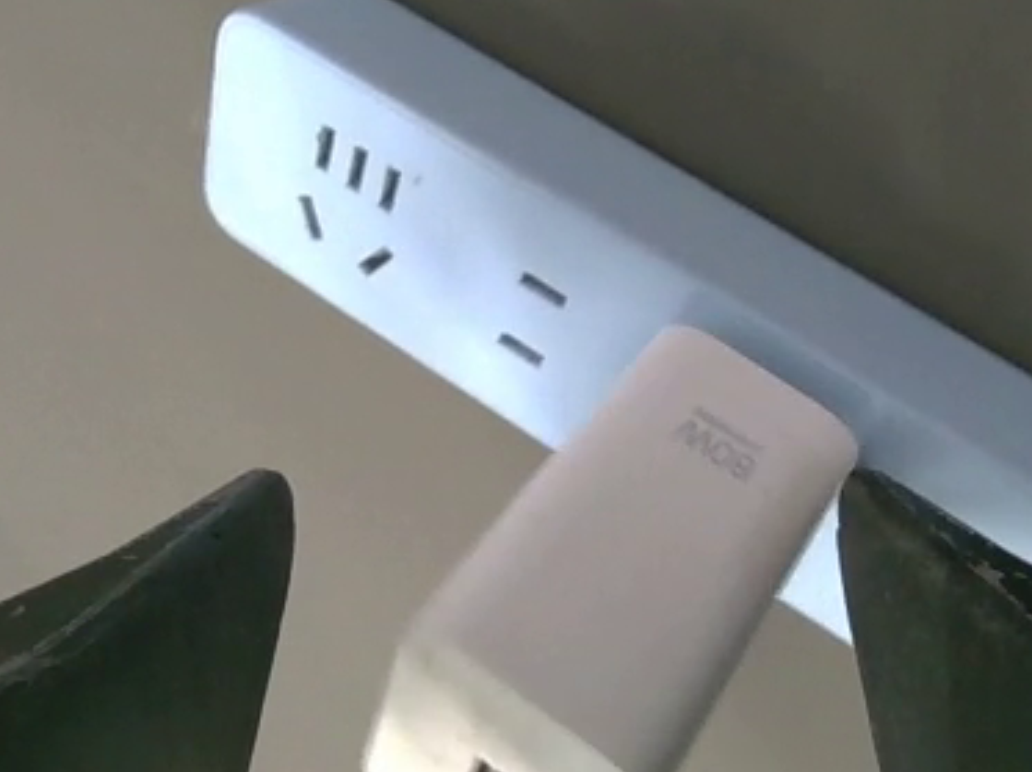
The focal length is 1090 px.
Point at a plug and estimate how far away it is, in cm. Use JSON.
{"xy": [557, 679], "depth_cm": 11.0}
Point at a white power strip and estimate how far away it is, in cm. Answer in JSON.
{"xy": [510, 239], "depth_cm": 16.0}
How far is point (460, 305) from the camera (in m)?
0.171
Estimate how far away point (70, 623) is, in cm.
8.9
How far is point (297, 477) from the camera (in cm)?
26.5
